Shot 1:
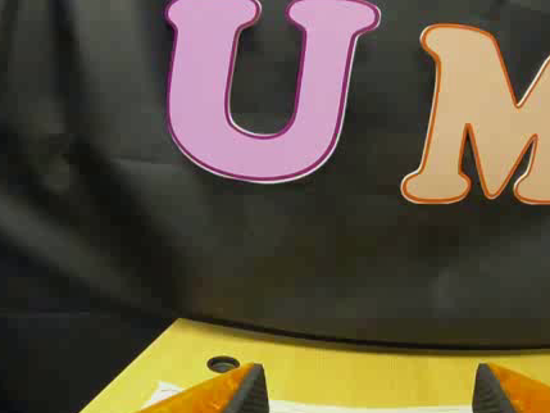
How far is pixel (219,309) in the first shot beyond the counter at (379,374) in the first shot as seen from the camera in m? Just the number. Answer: 0.086
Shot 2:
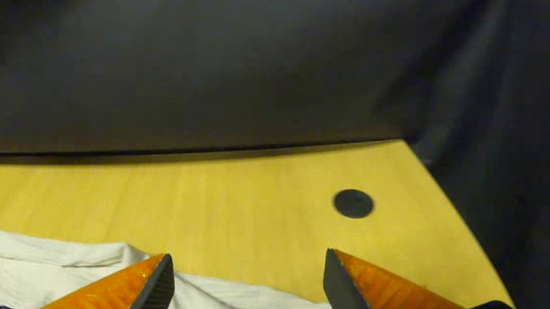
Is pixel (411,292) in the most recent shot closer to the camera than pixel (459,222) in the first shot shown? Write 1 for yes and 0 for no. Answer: 1
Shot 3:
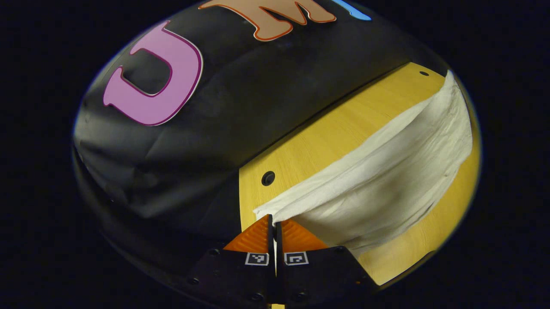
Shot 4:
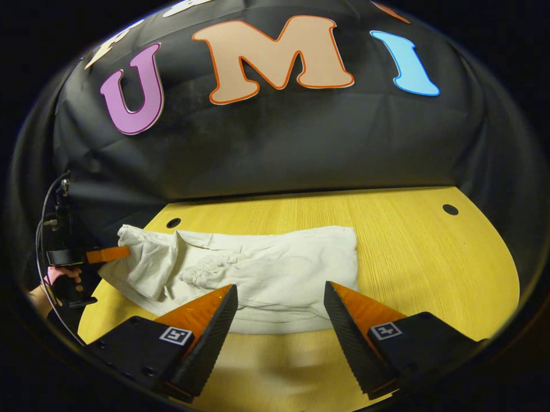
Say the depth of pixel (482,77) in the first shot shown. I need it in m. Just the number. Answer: 0.493
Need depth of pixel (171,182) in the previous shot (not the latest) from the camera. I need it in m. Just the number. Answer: 0.402
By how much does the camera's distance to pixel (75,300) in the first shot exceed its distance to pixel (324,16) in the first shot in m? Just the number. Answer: 0.157
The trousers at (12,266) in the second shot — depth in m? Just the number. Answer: 0.259
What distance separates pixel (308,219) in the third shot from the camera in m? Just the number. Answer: 0.155
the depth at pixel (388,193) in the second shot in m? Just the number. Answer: 0.403
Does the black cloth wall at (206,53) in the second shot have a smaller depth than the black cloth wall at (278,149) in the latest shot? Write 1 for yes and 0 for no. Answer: 1
